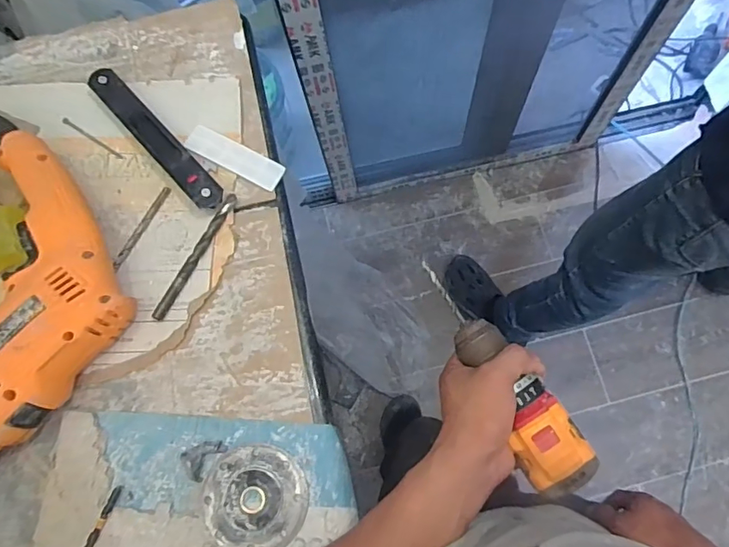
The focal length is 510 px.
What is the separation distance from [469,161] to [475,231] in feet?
0.650

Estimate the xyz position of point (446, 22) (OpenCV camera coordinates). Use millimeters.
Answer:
(309, -930, 1915)

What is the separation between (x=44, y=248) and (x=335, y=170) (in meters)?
0.899

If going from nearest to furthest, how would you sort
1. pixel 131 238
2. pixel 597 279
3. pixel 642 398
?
pixel 131 238 < pixel 597 279 < pixel 642 398

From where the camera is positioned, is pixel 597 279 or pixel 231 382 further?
pixel 597 279

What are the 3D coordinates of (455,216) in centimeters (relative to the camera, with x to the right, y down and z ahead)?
(25.8, -15.8, 142.9)

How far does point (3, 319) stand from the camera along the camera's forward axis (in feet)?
1.321

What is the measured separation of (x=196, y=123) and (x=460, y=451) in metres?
0.389

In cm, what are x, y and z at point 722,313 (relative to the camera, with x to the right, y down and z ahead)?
(94.7, 10.5, 129.7)

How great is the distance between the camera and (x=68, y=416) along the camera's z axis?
441mm

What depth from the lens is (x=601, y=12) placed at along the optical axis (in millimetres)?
1762

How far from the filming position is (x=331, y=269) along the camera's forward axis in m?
1.320

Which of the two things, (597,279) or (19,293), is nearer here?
(19,293)

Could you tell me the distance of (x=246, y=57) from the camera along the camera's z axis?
1.759ft

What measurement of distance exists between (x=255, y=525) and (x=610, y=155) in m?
1.404

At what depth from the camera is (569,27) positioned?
176.5cm

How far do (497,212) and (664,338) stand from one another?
548 millimetres

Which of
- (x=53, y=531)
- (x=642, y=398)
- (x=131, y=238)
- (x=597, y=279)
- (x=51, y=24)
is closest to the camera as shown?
(x=53, y=531)

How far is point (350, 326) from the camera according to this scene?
4.282ft

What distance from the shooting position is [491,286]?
1307 mm

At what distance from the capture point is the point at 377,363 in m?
1.302

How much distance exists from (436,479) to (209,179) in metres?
0.326

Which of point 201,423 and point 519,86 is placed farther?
point 519,86
